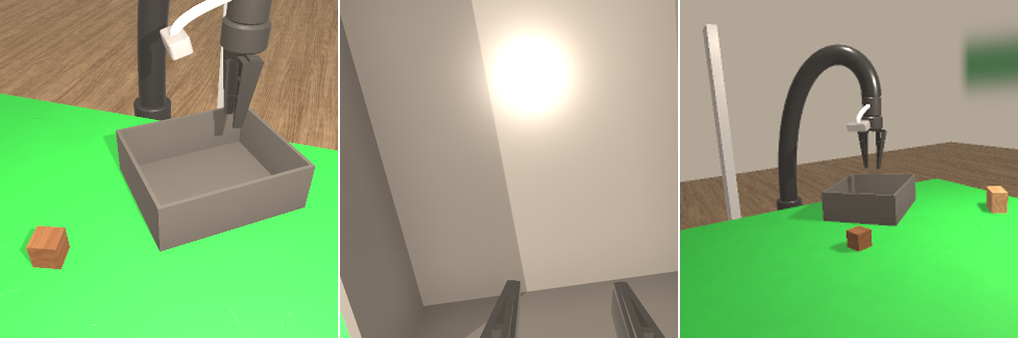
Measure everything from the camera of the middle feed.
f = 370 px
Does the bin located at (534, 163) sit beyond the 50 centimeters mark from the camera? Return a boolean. false
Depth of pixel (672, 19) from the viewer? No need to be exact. roughly 23 centimeters
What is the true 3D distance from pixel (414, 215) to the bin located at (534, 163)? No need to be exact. roughly 10 centimeters
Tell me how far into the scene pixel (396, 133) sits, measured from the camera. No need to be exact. roughly 27 centimeters
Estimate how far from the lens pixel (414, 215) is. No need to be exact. roughly 28 centimeters
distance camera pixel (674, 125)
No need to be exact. roughly 25 centimeters
